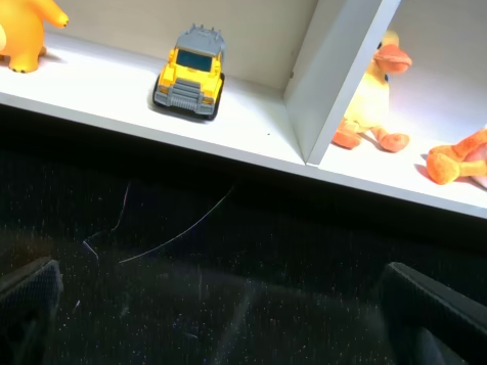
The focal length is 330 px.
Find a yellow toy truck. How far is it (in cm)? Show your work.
Pixel: (191, 78)
Opposite edges: (183, 109), (207, 30)
Size in the image = √((207 - 183)² + (109 - 30)²) = 83 px
Physical size ≈ 7.4 cm
Distance from the camera = focal length · physical size / size in the image = 330 · 7.4 / 83 = 29.4 cm
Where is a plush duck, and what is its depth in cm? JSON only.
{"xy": [366, 112], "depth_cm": 34.2}
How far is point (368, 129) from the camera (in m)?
0.35
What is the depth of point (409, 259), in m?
0.38
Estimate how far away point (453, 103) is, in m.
0.40
